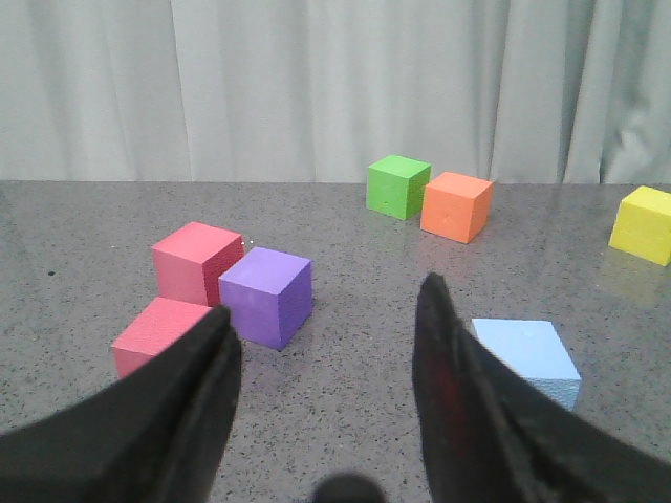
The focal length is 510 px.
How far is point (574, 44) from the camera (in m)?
0.68
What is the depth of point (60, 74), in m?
0.72
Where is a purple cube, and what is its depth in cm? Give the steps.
Pixel: (266, 287)
Opposite edges: (253, 340), (276, 251)
Apparent span = √((276 - 253)² + (340 - 251)²) = 92 px
Physical span ≈ 8.2 cm
Depth = focal length · physical span / apparent span = 510 · 8.2 / 92 = 45.5 cm
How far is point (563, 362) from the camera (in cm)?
35.5
